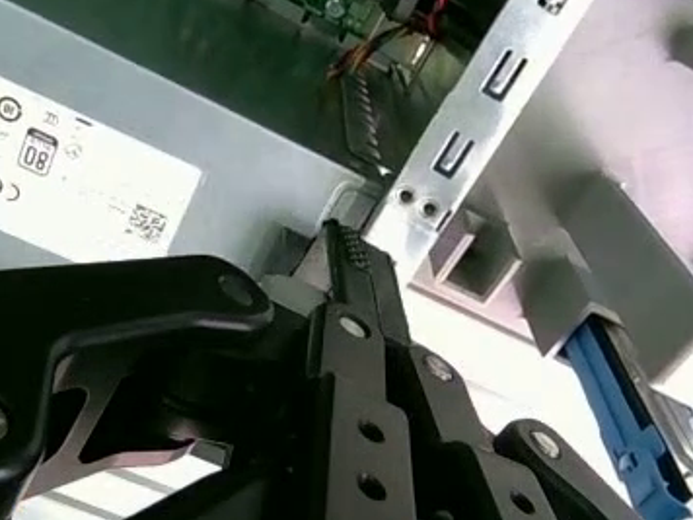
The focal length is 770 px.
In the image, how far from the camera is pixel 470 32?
192mm

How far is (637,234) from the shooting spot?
0.324 meters

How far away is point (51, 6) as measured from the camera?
19.9 centimetres

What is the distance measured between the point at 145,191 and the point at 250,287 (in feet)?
0.338

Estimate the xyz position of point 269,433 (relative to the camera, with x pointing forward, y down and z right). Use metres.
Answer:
(0.109, 0.025, -0.011)

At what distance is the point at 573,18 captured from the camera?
0.179m

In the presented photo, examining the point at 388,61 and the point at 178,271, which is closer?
the point at 178,271

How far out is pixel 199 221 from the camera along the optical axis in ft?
0.704

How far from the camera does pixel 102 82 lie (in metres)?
0.197

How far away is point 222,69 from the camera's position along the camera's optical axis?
0.750 ft

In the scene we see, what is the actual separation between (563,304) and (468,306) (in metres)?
0.051

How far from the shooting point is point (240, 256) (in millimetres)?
219

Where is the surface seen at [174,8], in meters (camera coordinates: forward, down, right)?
(0.260, -0.083, -0.058)

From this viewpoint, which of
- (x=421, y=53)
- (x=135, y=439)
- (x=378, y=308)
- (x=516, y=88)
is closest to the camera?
(x=135, y=439)

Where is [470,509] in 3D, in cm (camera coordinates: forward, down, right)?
(9.3, 3.0, 1.5)

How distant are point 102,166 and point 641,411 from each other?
0.226m

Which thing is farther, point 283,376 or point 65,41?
point 65,41

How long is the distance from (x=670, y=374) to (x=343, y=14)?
0.189m

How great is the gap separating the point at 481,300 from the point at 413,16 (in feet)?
0.600

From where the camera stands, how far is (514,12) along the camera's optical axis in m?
0.179

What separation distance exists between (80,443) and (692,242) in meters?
0.358

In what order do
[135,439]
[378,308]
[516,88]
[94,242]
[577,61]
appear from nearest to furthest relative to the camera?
[135,439] → [378,308] → [516,88] → [94,242] → [577,61]

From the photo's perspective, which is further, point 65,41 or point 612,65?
point 612,65
